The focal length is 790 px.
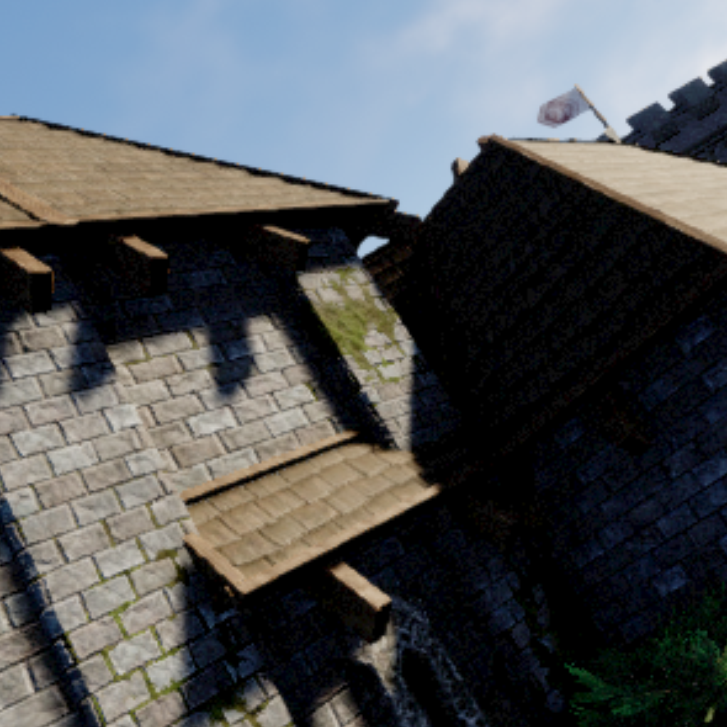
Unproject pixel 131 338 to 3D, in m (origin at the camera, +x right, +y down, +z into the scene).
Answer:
(-1.75, -0.24, 6.68)

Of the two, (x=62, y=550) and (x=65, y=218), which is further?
(x=65, y=218)

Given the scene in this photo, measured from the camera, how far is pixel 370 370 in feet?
24.5

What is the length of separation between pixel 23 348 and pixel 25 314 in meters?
0.30

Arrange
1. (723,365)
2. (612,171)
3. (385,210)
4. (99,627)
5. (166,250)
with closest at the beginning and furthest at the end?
(99,627) → (723,365) → (166,250) → (612,171) → (385,210)

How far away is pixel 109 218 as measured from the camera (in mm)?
6440

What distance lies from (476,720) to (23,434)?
3.74 metres

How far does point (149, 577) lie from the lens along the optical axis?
5489mm

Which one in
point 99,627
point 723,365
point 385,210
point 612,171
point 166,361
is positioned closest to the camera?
point 99,627

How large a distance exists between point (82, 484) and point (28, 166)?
353 centimetres

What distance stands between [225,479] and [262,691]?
1554 millimetres

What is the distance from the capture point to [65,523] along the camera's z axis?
5440mm

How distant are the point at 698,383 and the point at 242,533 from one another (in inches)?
142

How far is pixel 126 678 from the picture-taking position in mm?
5118

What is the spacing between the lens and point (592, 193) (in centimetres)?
677

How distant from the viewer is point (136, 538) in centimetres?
559

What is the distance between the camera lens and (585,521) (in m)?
7.12

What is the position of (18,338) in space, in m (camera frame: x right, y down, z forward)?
(-2.29, -0.22, 5.97)

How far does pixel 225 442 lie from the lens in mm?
6557

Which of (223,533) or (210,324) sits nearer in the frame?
(223,533)

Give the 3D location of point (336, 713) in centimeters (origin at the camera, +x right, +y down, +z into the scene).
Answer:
(-12, 234, 580)

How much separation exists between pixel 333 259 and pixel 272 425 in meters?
2.01
